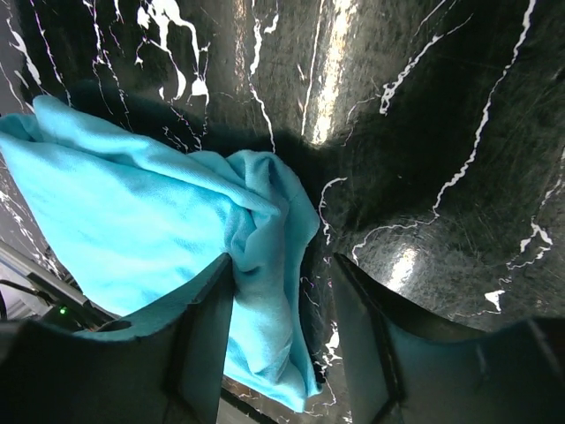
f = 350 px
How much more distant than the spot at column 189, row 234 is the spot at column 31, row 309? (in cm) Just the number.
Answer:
43.2
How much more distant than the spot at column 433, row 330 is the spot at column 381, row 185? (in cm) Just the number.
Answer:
6.3
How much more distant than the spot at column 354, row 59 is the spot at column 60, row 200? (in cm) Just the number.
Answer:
10.0
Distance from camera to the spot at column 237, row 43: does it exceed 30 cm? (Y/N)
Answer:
N
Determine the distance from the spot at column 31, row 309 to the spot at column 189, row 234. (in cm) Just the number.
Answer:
61.1
